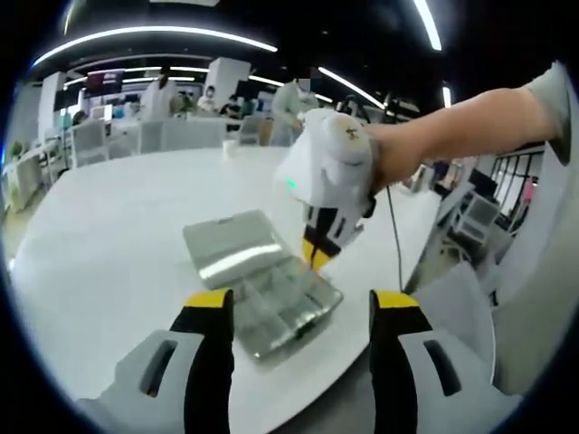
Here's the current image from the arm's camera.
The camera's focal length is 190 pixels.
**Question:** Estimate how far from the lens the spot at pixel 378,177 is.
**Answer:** 17.4 centimeters

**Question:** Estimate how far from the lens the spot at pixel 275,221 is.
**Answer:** 49.7 centimeters

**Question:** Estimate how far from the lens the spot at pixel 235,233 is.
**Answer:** 32.7 centimeters

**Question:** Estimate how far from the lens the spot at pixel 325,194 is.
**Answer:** 13.7 centimeters

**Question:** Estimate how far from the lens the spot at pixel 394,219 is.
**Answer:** 67.5 centimeters

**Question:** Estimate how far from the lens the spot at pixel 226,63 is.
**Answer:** 325.8 centimeters

